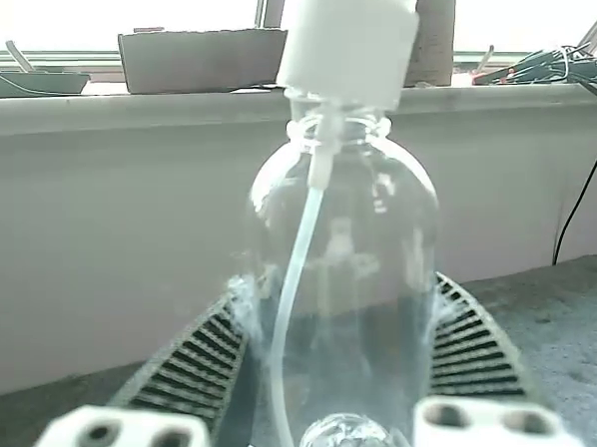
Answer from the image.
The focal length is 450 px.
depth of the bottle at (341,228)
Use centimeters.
about 9.8 cm
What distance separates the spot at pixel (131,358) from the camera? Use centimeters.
about 46.3 cm
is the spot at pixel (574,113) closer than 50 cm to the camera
nope
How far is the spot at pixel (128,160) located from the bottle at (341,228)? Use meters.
about 0.371 m
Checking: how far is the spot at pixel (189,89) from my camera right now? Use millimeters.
about 408 mm
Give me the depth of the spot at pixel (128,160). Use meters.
about 0.423 m
